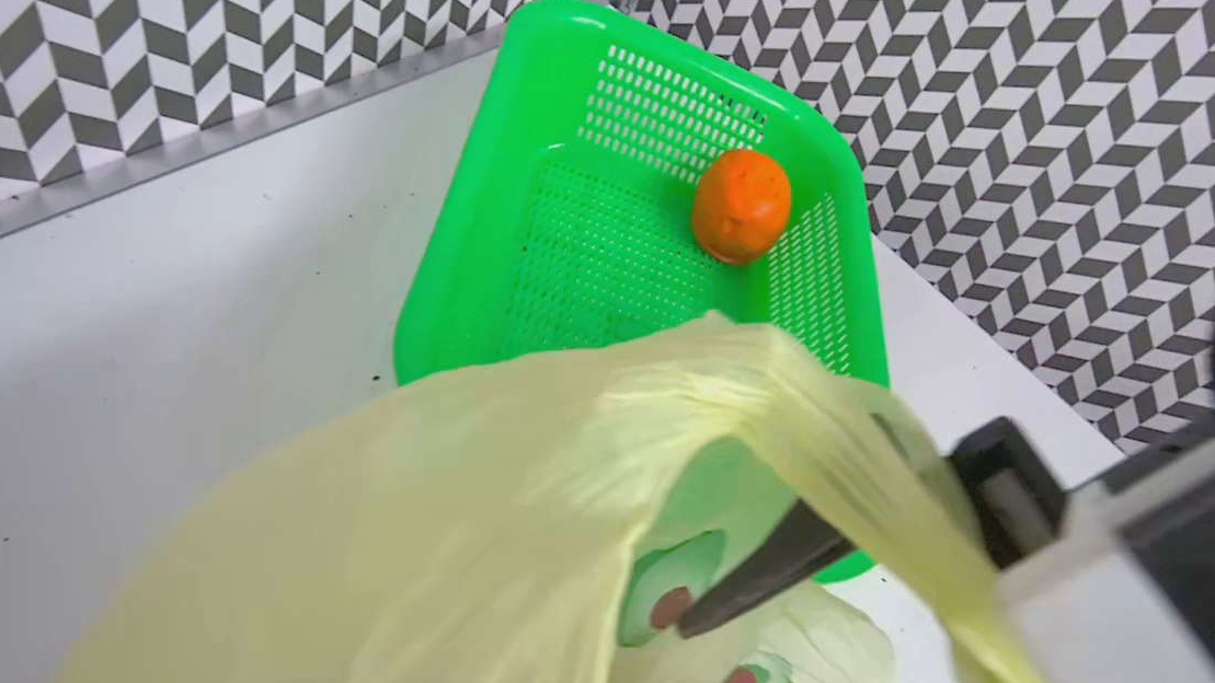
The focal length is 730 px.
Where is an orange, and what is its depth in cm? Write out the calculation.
Position in the image: (743, 192)
Endpoints: (701, 180), (781, 233)
Span in the image = √((781 − 701)² + (233 − 180)²) = 96 px
Real span ≈ 6.7 cm
Distance from the camera = focal length × real span / span in the image = 730 × 6.7 / 96 = 50.9 cm
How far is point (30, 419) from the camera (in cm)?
35.7
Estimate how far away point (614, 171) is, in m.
0.567
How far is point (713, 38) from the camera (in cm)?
72.1
